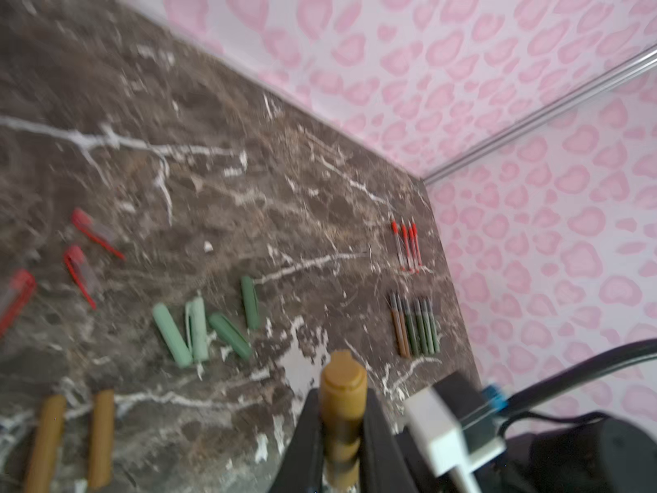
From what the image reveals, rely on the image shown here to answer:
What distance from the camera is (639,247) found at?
23.93 inches

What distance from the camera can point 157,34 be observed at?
36.8 centimetres

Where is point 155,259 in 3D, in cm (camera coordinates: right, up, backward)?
(-17.3, -1.2, -28.5)

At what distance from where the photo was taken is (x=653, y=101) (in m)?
0.602

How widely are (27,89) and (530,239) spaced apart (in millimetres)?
984

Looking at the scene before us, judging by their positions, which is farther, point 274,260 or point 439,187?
point 439,187

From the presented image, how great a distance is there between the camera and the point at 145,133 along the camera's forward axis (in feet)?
1.040

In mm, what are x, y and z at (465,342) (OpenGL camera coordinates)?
(389, -253, -767)

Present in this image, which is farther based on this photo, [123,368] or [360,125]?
[360,125]

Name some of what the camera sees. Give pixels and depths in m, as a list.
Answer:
- tan cap [343, 380]: 0.074 m
- table [212, 192]: 0.351 m

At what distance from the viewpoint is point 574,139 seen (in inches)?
27.54

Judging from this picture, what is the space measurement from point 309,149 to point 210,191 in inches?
9.11

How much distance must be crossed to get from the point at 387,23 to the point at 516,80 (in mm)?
383

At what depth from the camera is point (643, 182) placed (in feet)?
1.993

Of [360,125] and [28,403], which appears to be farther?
[360,125]

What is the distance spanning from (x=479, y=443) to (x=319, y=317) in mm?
273

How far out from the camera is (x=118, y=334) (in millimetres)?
247

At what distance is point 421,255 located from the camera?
2.401 feet
